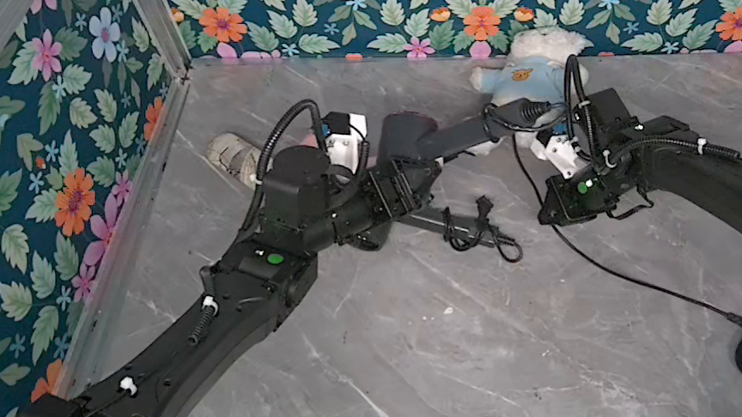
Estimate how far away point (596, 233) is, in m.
0.99
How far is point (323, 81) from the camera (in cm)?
119.0
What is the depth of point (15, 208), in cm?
82.2
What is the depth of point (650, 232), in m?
0.99
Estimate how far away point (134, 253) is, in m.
0.99
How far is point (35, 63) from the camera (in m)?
0.87
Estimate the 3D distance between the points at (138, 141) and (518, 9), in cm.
73.6
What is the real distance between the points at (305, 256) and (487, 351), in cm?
35.8
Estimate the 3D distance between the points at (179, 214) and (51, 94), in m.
0.26
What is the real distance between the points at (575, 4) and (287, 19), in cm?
54.1
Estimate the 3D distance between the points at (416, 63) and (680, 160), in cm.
68.5
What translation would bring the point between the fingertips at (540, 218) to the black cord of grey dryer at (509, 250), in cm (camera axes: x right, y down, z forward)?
-4.5, 5.1, 1.8
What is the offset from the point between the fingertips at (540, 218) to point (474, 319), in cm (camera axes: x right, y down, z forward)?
-10.1, 14.1, -3.5
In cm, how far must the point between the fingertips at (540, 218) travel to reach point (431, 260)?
17.9
